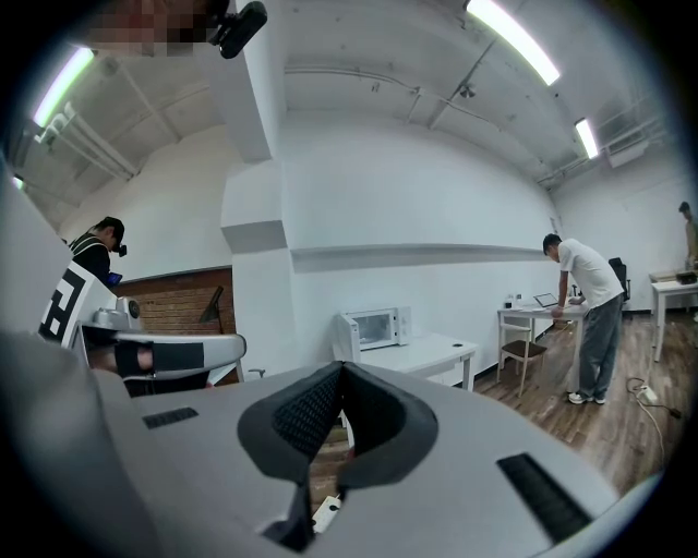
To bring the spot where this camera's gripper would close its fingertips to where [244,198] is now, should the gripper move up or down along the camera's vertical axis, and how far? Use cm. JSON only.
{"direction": "up", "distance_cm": 57.2}

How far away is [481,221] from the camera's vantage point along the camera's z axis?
1.378m

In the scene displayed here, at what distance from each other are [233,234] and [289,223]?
0.379m

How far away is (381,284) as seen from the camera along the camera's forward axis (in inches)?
51.78

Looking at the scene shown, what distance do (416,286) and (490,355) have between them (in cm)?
130.3

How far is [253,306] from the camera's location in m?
0.984

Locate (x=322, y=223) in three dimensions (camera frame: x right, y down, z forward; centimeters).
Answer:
(-18.3, -39.7, 112.8)

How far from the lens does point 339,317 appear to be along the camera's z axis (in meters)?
0.970

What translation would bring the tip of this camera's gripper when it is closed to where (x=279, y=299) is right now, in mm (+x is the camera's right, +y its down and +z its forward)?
(-433, 72, 907)

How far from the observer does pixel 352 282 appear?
1285 mm

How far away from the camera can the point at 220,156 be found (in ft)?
3.429

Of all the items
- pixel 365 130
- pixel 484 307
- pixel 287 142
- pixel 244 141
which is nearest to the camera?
pixel 244 141

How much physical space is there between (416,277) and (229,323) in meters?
1.542

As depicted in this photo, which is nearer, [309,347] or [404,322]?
[404,322]

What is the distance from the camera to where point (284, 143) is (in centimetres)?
114.1

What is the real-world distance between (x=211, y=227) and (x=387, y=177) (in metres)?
1.489

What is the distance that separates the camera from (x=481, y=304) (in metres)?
1.452

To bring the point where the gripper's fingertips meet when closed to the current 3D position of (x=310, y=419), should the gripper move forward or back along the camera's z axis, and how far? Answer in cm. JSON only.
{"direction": "back", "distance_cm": 3.5}

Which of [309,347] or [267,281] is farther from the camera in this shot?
[309,347]

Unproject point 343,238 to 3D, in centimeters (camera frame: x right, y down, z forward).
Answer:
(-3.5, -29.5, 114.1)

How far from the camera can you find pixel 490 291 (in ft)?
4.889

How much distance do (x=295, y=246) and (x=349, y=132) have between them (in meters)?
1.252

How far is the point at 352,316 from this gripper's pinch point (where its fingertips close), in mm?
885

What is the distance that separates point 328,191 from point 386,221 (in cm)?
50.0

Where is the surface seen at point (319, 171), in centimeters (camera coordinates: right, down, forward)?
(-23.1, -86.4, 116.6)

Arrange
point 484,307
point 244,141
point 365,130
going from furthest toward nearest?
point 484,307
point 365,130
point 244,141

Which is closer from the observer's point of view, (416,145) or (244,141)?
(244,141)
